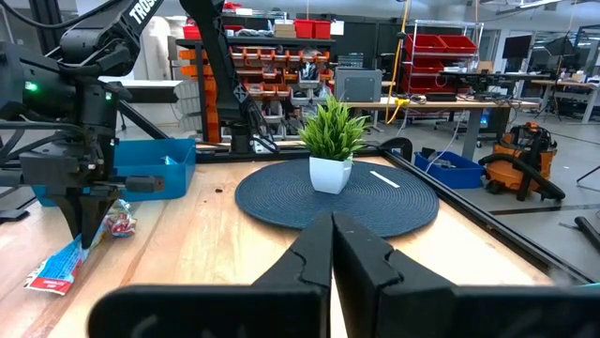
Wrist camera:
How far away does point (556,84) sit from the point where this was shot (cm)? 480
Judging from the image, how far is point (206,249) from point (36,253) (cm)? 22
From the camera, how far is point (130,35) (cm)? 40
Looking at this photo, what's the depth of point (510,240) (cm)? 42
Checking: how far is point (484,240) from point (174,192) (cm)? 51
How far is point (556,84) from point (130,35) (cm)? 625
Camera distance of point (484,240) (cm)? 43
